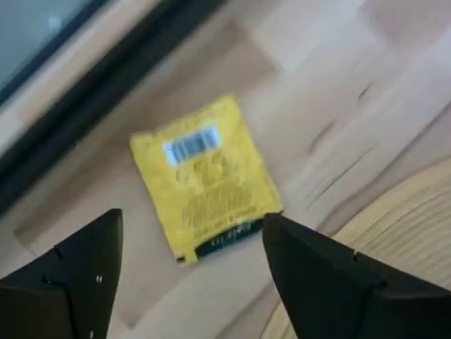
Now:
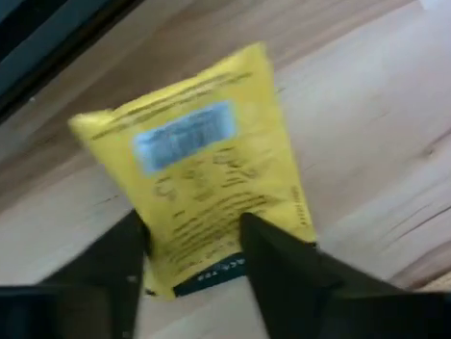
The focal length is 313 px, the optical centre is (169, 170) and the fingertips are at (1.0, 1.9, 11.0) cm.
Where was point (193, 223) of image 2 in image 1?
[204, 201]
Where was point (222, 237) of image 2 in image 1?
[224, 212]
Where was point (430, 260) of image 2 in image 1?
[336, 215]
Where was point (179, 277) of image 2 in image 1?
[196, 242]
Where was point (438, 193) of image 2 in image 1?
[324, 173]
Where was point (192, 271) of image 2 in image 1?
[205, 237]
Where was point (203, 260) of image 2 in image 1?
[213, 229]
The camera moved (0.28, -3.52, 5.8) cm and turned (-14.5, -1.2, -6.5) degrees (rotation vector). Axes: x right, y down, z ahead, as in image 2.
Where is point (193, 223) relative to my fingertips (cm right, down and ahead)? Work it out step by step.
Match in image 1: (204, 201)
Lens distortion: small
Corrected for the turn = (204, 201) rotated by (14.5, 1.2, 6.5) degrees = (212, 126)
Disparity in y = 126 - 223 = -97 px
Pixels from centre = 126 - 170 = -44 px
Depth = (focal length × move down - pixels from centre × move ahead) / disparity = (313 × (-3.52) - (-44) × 5.8) / (-97) = (-1101.76 - (-255.2)) / (-97) = -846.56 / (-97) = 8.7 cm
Right of the camera = (x - centre x) × depth / focal length = (193 - 169) × 8.7 / 313 = 0.7 cm
Down from the camera = (y - centre y) × depth / focal length = (223 - 170) × 8.7 / 313 = 1.5 cm
From the fingertips = (right, down, depth) - fingertips = (0.7, 1.5, 8.7) - (1.0, 1.9, 11.0) = (-0.3, -0.4, -2.3) cm
Between the fingers? maybe
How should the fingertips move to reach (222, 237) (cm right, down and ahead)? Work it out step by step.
Match in image 1: (224, 212)
Lens distortion: small
Corrected for the turn = (224, 212) rotated by (14.5, 1.2, 6.5) degrees = (230, 139)
Disparity in y = 139 - 237 = -98 px
Pixels from centre = 139 - 170 = -31 px
Depth = (focal length × move down - pixels from centre × move ahead) / disparity = (313 × (-3.52) - (-31) × 5.8) / (-98) = (-1101.76 - (-179.8)) / (-98) = -921.96 / (-98) = 9.4 cm
Right of the camera = (x - centre x) × depth / focal length = (222 - 169) × 9.4 / 313 = 1.6 cm
Down from the camera = (y - centre y) × depth / focal length = (237 - 170) × 9.4 / 313 = 2.0 cm
From the fingertips = (right, down, depth) - fingertips = (1.6, 2.0, 9.4) - (1.0, 1.9, 11.0) = (0.6, 0.1, -1.6) cm
Between the fingers? yes
